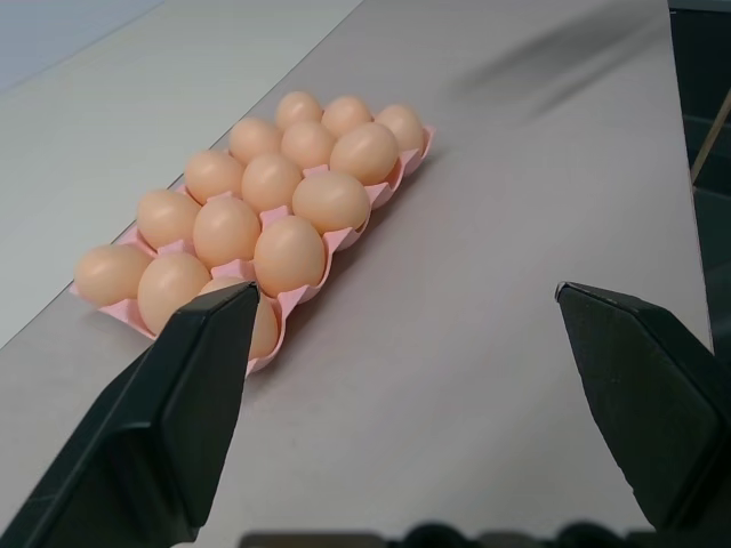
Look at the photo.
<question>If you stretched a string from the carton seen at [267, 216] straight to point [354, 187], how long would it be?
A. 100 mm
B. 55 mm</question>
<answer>B</answer>
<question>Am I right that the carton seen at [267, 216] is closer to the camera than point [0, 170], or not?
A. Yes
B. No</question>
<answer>A</answer>
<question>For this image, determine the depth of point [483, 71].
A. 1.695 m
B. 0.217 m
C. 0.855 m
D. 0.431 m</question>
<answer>D</answer>
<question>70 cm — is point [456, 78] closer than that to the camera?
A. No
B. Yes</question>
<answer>B</answer>
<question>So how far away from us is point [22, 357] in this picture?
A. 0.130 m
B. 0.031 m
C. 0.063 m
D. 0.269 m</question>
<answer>D</answer>
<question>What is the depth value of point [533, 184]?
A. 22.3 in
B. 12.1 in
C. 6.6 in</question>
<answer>B</answer>
